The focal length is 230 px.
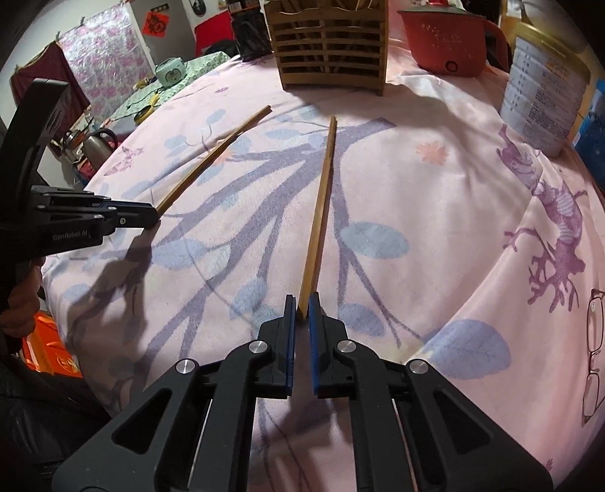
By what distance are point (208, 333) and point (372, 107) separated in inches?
10.54

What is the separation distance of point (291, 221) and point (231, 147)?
11.8cm

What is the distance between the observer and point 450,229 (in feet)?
0.451

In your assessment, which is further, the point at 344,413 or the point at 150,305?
the point at 150,305

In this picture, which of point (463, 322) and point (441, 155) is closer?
point (463, 322)

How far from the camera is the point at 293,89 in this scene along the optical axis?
27.0 cm

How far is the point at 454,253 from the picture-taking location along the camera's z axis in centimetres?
12.9

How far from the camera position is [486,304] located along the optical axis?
0.353ft

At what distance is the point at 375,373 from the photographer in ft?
0.207

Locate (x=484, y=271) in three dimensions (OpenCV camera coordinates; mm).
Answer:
(120, 19, 119)

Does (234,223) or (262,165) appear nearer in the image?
(234,223)

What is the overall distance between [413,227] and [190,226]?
0.538ft

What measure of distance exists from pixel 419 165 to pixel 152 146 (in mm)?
326

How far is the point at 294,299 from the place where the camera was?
0.393 ft

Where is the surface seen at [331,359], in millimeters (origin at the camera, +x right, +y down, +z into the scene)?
(10, 42, 75)

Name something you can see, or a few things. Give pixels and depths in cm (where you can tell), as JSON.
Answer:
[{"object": "red electric pot", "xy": [450, 42]}, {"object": "slatted wooden utensil holder", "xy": [329, 42], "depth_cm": 19.6}]

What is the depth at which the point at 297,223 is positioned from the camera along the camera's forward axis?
15.6 centimetres

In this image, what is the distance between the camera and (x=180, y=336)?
0.124m
